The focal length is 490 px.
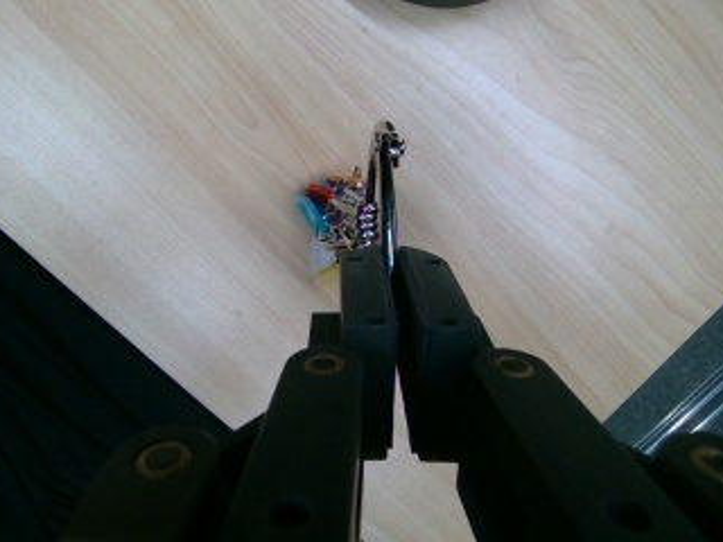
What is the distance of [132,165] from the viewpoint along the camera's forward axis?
0.851 feet

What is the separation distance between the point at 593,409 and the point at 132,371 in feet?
0.922

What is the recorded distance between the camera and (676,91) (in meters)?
0.290

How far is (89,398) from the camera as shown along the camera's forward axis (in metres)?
0.275

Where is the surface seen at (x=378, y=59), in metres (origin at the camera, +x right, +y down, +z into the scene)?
(0.009, -0.115, 0.267)

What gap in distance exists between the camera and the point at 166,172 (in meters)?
0.262

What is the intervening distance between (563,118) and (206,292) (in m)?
0.226

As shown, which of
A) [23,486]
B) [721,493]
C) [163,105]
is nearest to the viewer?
[721,493]

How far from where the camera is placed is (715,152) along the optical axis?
29.8 centimetres

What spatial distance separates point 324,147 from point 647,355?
0.238 meters

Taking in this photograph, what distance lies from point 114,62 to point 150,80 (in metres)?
0.020

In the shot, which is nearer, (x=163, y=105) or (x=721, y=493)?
(x=721, y=493)

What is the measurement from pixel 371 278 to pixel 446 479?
252 mm

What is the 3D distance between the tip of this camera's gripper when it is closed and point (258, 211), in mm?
175

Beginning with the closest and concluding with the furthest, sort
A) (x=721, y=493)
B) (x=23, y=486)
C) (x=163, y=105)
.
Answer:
(x=721, y=493) < (x=163, y=105) < (x=23, y=486)

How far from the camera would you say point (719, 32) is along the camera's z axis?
288 mm

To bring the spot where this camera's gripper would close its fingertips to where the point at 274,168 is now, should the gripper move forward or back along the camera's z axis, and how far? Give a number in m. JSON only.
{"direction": "forward", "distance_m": 0.156}

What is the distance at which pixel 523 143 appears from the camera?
0.929ft

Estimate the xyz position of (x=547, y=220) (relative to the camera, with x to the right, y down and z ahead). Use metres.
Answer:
(0.109, -0.030, 0.291)

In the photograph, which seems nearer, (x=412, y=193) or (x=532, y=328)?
(x=412, y=193)

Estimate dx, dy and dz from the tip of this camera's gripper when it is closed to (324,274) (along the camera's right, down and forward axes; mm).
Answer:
(-27, -5, 168)

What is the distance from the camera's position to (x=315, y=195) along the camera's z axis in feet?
0.882

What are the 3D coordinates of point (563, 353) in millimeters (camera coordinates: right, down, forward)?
(124, 51, 305)

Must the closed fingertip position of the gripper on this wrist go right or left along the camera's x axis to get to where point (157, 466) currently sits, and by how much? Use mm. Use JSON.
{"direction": "left", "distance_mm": 30}

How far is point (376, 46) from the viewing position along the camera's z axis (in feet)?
0.872

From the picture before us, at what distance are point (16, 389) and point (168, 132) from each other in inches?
6.61
